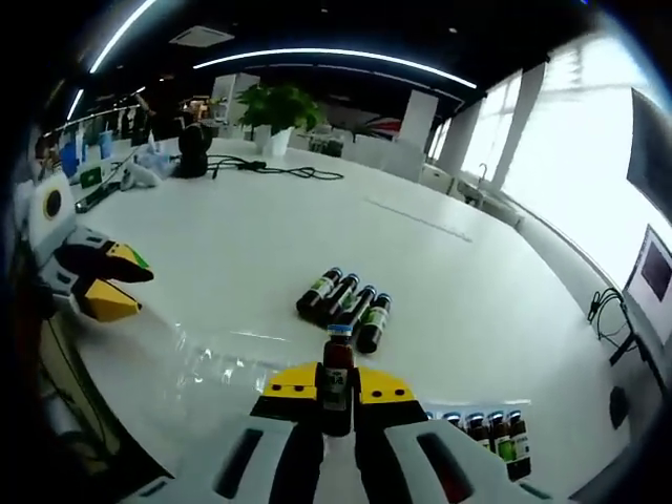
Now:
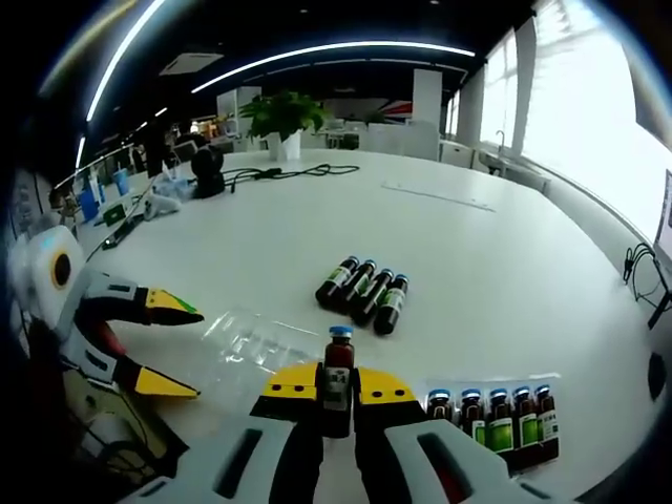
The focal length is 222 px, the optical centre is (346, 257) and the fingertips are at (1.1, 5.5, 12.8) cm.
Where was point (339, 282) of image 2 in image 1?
[322, 294]
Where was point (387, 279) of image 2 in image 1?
[371, 297]
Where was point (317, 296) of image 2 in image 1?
[298, 306]
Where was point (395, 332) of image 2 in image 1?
[378, 351]
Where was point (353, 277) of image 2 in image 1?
[337, 290]
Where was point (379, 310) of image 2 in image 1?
[363, 327]
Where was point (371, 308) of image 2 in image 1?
[354, 324]
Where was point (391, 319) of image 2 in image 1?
[374, 338]
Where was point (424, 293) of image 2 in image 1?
[405, 314]
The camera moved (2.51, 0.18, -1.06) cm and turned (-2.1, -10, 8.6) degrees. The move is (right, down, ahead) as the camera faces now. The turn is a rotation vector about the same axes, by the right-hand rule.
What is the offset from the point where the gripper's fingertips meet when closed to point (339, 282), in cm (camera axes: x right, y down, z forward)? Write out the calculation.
Same point in image 1: (322, 294)
Lens distortion: small
With the camera's turn undone = (322, 294) rotated by (2.1, 10, -8.6) degrees = (366, 286)
Shift in x = 366 − 339 = 27 px
Pixels from centre = 366 − 346 = 20 px
Depth = (focal length × move right − pixels from centre × move ahead) ÷ shift = (222 × 2.51 − 20 × (-1.06)) ÷ 27 = (557.22 − (-21.2)) ÷ 27 = 578.42 ÷ 27 = 21.4 cm
Right of the camera = (x − centre x) × depth ÷ focal length = (339 − 346) × 21.4 ÷ 222 = -0.7 cm
Down from the camera = (y − centre y) × depth ÷ focal length = (282 − 257) × 21.4 ÷ 222 = 2.4 cm
Offset = (right, down, depth) − fingertips = (-0.7, 2.4, 21.4) − (1.1, 5.5, 12.8) = (-1.8, -3.1, 8.6) cm
Between the fingers? no
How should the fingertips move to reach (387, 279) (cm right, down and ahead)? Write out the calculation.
Same point in image 1: (371, 297)
Lens distortion: small
With the camera's turn undone = (371, 297) rotated by (2.1, 10, -8.6) degrees = (416, 283)
Shift in x = 416 − 387 = 29 px
Pixels from centre = 416 − 346 = 70 px
Depth = (focal length × move right − pixels from centre × move ahead) ÷ shift = (222 × 2.51 − 70 × (-1.06)) ÷ 29 = (557.22 − (-74.2)) ÷ 29 = 631.42 ÷ 29 = 21.8 cm
Right of the camera ≈ 4.2 cm
Down from the camera ≈ 2.2 cm
Offset = (right, down, depth) − fingertips = (4.2, 2.2, 21.8) − (1.1, 5.5, 12.8) = (3.1, -3.3, 9.0) cm
Between the fingers? no
